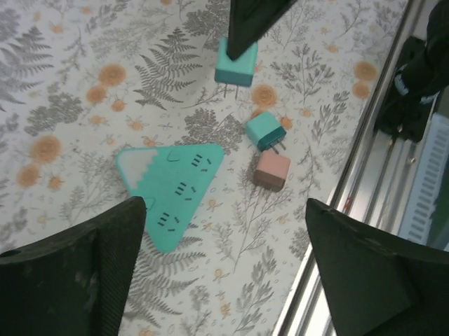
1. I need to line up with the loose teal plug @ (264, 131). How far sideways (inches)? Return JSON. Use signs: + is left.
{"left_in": -2.2}
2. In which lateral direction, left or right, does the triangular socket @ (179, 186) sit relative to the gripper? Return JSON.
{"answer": "left"}
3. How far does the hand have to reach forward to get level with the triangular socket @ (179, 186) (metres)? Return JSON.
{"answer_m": 0.119}
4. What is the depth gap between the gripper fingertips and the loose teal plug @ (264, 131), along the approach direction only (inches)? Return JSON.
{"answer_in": 8.0}
